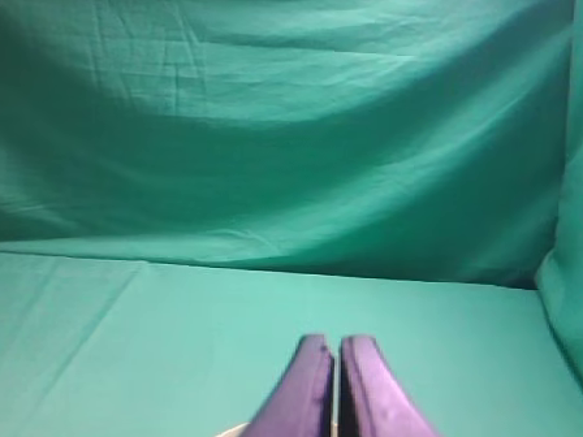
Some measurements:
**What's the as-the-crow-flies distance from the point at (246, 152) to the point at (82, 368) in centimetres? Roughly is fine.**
About 30 centimetres apart.

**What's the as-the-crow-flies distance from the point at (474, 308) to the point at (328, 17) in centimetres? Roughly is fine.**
About 38 centimetres apart.

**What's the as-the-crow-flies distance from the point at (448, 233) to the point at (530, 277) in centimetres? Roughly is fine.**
About 11 centimetres apart.

